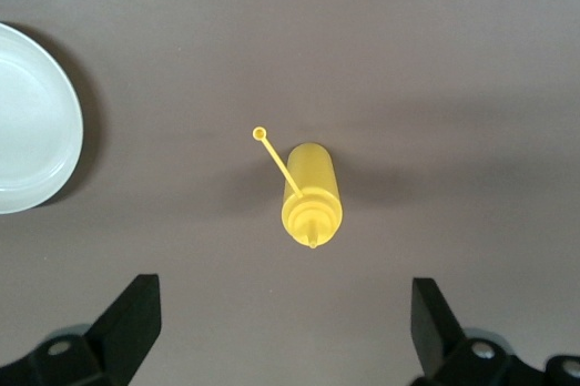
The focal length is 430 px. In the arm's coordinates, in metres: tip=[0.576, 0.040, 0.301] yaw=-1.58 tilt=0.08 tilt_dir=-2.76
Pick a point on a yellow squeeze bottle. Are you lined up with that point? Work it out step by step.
Yellow squeeze bottle: at (311, 214)
Where the gripper would land: (295, 132)
Offset right in the picture ≈ 0.011 m
Offset up in the picture ≈ -0.033 m
Picture right, in the arm's axes = (cos(yaw), sin(yaw)) = (cos(-1.58), sin(-1.58)) = (-0.009, -1.000)
Picture up, in the arm's axes = (-sin(yaw), cos(yaw)) = (1.000, -0.009)
Move = offset right * picture right + offset up * picture up = 0.011 * (-0.009, -1.000) + (-0.033) * (1.000, -0.009) = (-0.033, -0.011) m
Goal = tip + move = (0.576, 0.040) + (-0.033, -0.011) = (0.543, 0.029) m
Length of the move = sqrt((-0.033)^2 + (-0.011)^2) = 0.035 m
Lined up (within 0.02 m)? 0.035 >= 0.02, so no
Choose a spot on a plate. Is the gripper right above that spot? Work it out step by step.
Plate: at (20, 109)
Where the gripper would land: (295, 132)
Offset right in the picture ≈ -0.283 m
Offset up in the picture ≈ 0.031 m
Picture right, in the arm's axes = (cos(yaw), sin(yaw)) = (cos(-1.58), sin(-1.58)) = (-0.009, -1.000)
Picture up, in the arm's axes = (-sin(yaw), cos(yaw)) = (1.000, -0.009)
Move = offset right * picture right + offset up * picture up = -0.283 * (-0.009, -1.000) + 0.031 * (1.000, -0.009) = (0.034, 0.283) m
Goal = tip + move = (0.576, 0.040) + (0.034, 0.283) = (0.610, 0.323) m
Length of the move = sqrt(0.034^2 + 0.283^2) = 0.285 m
Lined up (within 0.02 m)? 0.285 >= 0.02, so no
